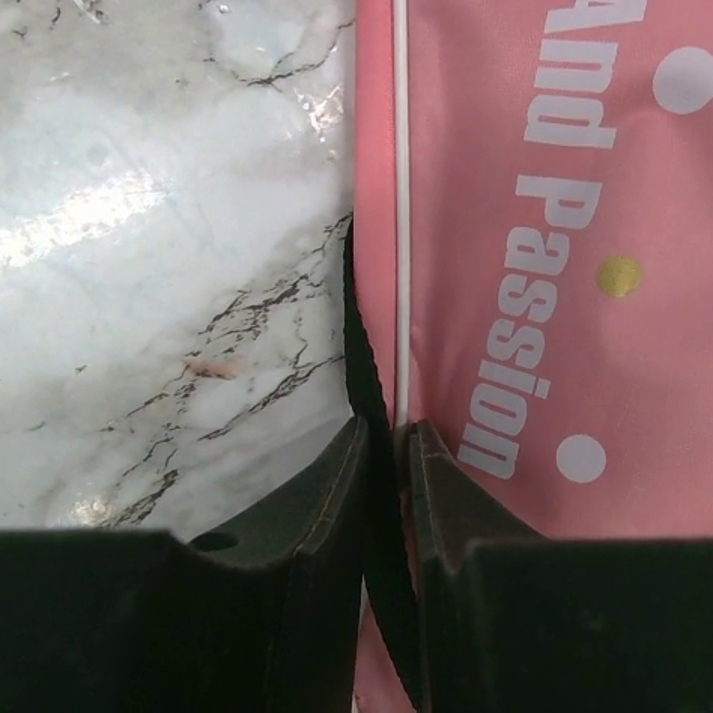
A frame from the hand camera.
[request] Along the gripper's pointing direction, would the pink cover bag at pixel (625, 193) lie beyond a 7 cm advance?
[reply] No.
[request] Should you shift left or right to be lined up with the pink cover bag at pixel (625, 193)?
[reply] right
